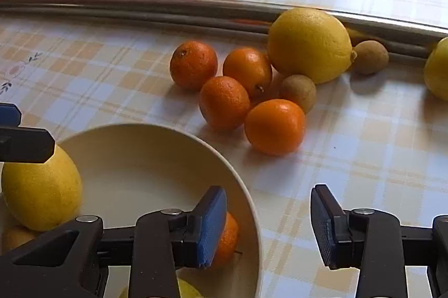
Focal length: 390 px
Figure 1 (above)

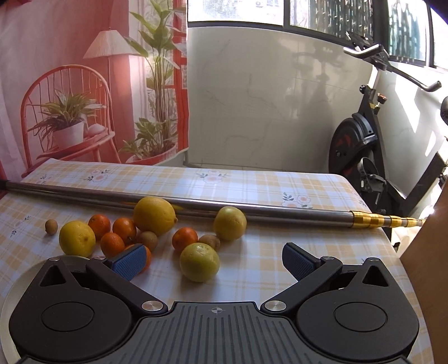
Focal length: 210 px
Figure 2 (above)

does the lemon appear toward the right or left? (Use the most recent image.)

Left

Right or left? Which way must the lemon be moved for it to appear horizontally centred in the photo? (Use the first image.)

Right

